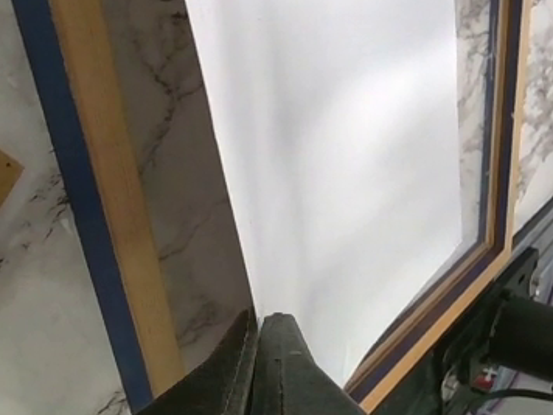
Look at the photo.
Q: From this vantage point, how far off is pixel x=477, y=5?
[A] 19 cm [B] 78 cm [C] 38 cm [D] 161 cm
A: C
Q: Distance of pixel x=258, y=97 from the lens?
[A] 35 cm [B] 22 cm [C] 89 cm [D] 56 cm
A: B
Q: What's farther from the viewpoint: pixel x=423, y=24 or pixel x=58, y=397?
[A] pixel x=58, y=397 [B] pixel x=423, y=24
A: B
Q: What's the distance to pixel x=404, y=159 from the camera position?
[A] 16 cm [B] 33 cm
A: B
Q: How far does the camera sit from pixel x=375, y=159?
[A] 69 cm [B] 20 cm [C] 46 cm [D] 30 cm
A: D
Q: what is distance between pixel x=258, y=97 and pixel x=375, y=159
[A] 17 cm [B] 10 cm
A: B
